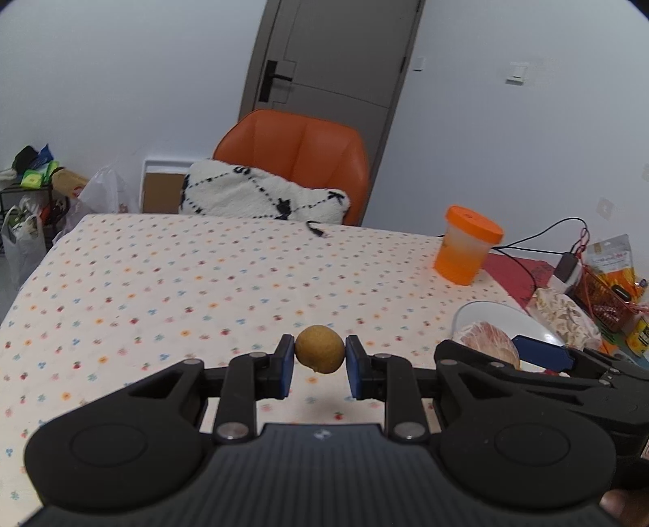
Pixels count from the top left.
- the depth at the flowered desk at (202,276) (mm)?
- It's 317 mm away.
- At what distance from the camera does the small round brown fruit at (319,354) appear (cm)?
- Looks like 13.7 cm.
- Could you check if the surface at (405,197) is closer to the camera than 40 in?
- Nope
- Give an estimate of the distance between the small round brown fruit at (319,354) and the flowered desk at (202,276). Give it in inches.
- roughly 8.9 in
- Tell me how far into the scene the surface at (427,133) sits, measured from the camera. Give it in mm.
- It's 1324 mm away.
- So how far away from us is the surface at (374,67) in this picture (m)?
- Its depth is about 1.390 m.
